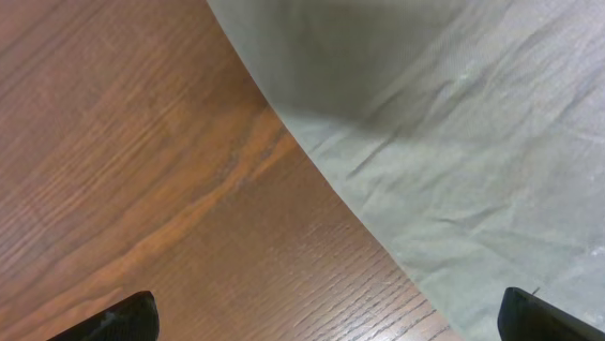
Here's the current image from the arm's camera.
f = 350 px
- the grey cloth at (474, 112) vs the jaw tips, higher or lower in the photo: higher
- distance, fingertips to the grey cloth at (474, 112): 16.8 centimeters
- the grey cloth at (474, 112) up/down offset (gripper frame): 2.8 centimeters up
